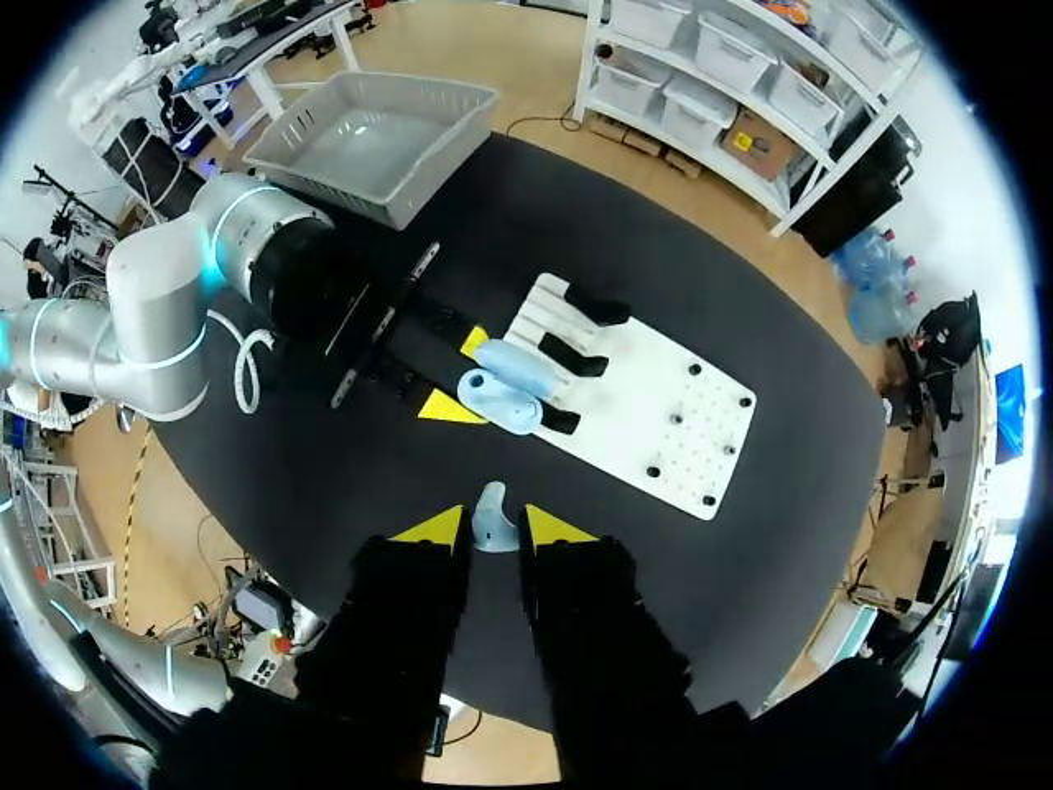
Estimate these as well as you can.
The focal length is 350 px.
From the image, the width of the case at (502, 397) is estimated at 22 millimeters.
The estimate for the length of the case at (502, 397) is 51 millimeters.
